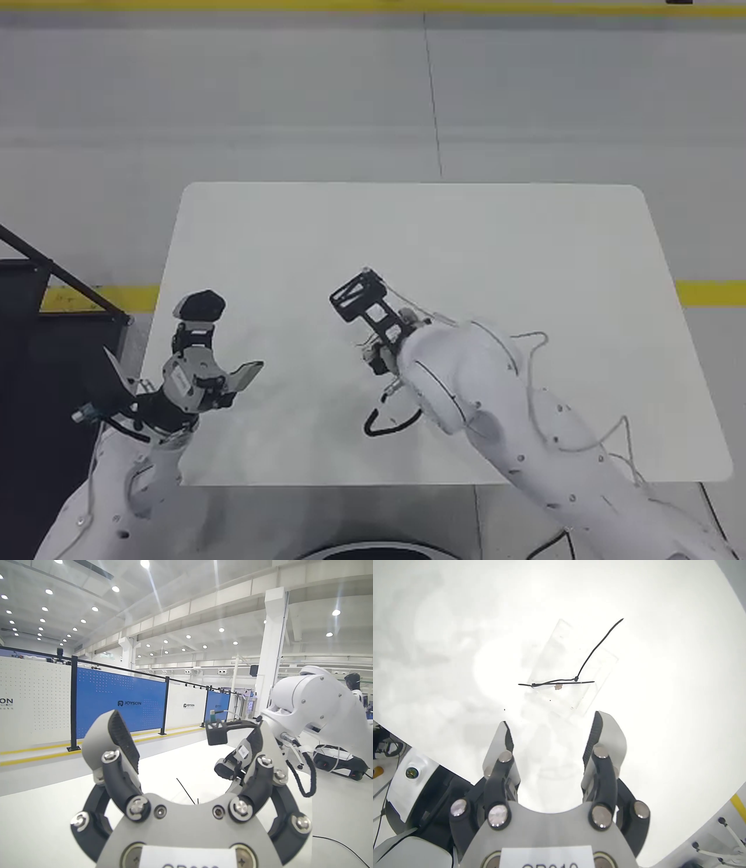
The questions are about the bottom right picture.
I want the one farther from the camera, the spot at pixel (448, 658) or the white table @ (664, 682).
white table @ (664, 682)
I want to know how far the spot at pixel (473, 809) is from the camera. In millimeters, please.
72
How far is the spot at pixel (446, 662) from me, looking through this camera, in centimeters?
21.2
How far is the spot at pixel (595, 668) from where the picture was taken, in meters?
0.240
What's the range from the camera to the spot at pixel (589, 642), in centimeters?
23.1
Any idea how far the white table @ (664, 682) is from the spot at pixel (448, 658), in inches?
14.8
